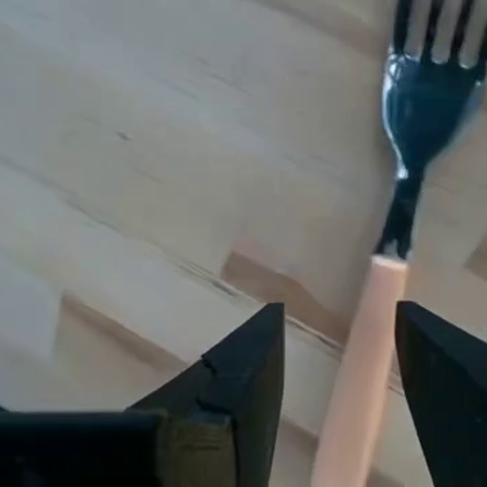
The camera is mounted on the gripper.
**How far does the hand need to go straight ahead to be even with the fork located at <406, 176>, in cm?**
Approximately 1.9cm

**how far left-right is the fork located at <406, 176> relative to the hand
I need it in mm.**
Right 16mm

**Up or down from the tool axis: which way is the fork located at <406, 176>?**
Up

